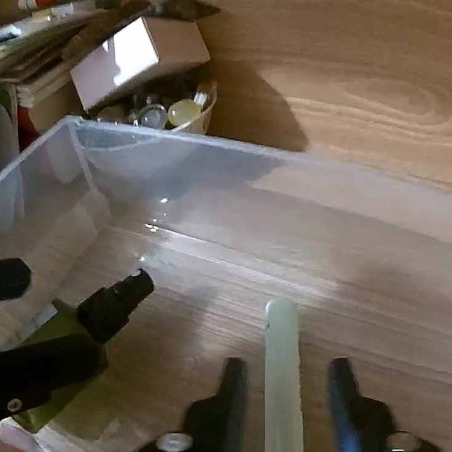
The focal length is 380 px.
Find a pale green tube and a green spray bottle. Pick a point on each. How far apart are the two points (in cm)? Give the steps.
Pale green tube: at (283, 417), depth: about 14.7 cm
Green spray bottle: at (67, 398), depth: about 14.7 cm
Gap in the image plane: about 9.9 cm
Depth gap = 14.7 - 14.7 = 0.0 cm
Total distance = sqrt(gap in the image plane^2 + depth gap^2) = sqrt(9.9^2 + 0.0^2) = 9.9 cm
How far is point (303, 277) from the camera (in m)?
0.21
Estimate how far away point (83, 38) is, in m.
0.17
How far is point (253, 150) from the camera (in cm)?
16.3
